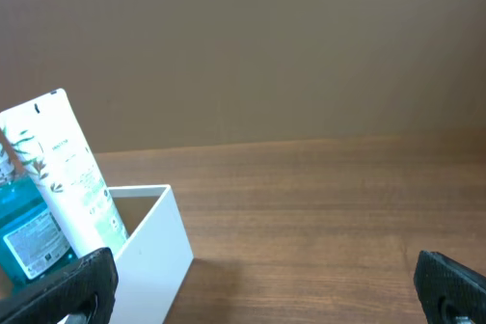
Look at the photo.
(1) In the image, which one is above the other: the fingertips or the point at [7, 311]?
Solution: In the image, the fingertips are above the point at [7, 311].
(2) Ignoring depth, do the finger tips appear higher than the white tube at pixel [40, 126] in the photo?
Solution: No.
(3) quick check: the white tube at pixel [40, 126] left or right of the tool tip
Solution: Left.
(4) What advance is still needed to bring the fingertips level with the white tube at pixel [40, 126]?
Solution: Close to 164mm.
